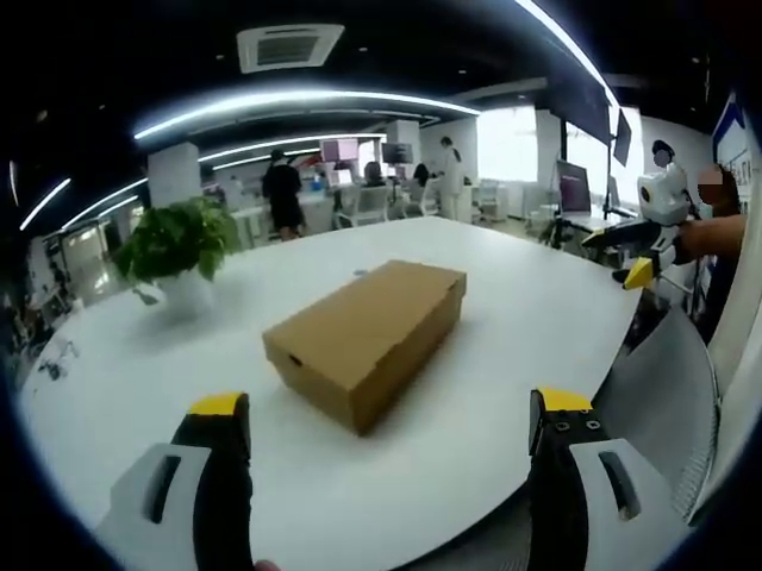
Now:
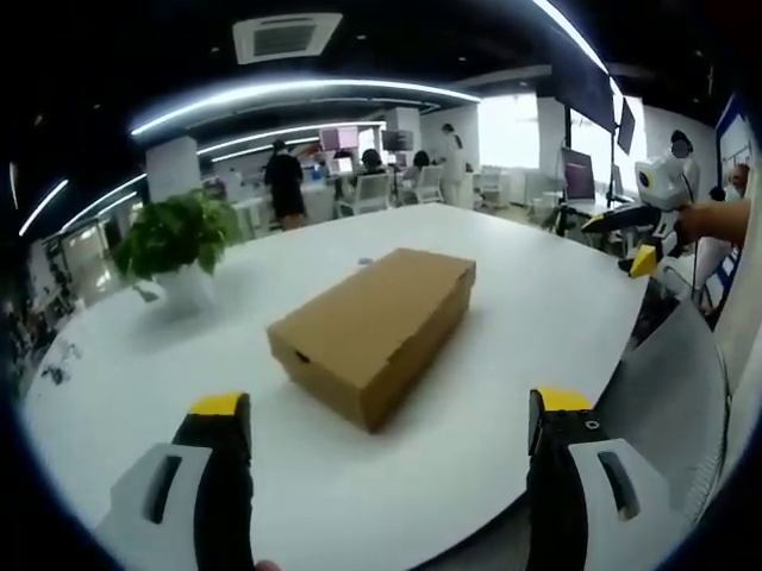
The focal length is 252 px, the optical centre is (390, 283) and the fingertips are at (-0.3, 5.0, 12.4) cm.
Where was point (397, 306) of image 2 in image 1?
[387, 314]
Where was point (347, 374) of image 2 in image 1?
[337, 377]
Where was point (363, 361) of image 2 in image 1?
[352, 365]
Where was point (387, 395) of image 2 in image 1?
[376, 399]
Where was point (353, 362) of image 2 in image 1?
[343, 366]
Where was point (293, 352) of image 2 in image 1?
[287, 356]
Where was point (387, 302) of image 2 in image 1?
[378, 311]
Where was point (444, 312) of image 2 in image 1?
[434, 321]
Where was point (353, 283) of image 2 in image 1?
[346, 293]
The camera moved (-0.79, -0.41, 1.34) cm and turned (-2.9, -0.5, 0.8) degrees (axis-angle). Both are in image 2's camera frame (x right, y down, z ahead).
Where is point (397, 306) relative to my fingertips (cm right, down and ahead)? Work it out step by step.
In image 1: (387, 314)
Lens distortion: small
Without the rotation = (387, 314) rotated by (2.9, 0.5, -0.8) degrees = (390, 301)
Parallax in x = 390 - 397 = -7 px, too small to triangulate
Depth by eye ~ 30.4 cm
Right of the camera = (x - centre x) * depth / focal length = (397 - 390) * 30.4 / 252 = 0.8 cm
Down from the camera = (y - centre y) * depth / focal length = (306 - 283) * 30.4 / 252 = 2.8 cm
From the fingertips = (right, down, depth) - fingertips = (0.8, 2.8, 30.4) - (-0.3, 5.0, 12.4) = (1.1, -2.2, 18.0) cm
If I closed now, would that point be between the fingertips? no
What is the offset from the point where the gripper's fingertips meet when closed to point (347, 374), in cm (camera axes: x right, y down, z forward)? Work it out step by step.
In image 1: (337, 377)
Lens distortion: too large to triangulate
Depth by eye ~ 21.1 cm
Right of the camera ~ -3.8 cm
Down from the camera ~ 8.0 cm
From the fingertips = (right, down, depth) - fingertips = (-3.8, 8.0, 21.1) - (-0.3, 5.0, 12.4) = (-3.5, 3.0, 8.7) cm
If I closed now, would that point be between the fingertips? no
